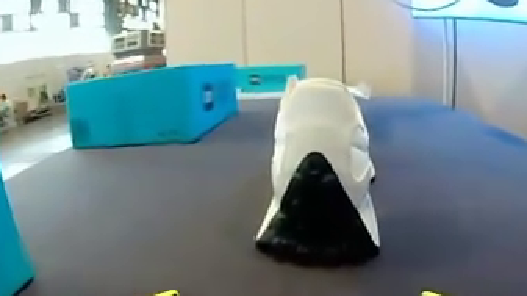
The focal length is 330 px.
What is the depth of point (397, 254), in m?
0.233
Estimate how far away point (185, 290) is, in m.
0.198
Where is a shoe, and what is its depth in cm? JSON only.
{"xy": [318, 177], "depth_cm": 20.1}
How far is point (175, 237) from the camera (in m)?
0.263
